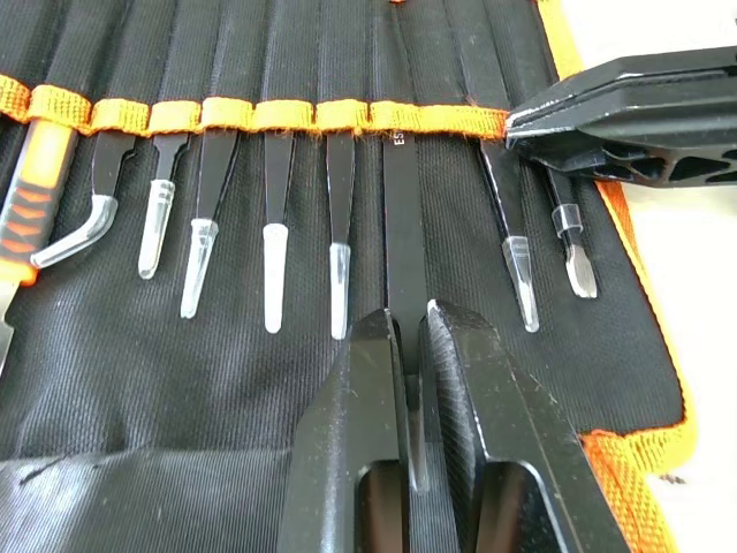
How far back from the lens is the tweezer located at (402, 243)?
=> About 115 millimeters
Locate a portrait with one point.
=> I don't see the portrait anywhere in the frame.
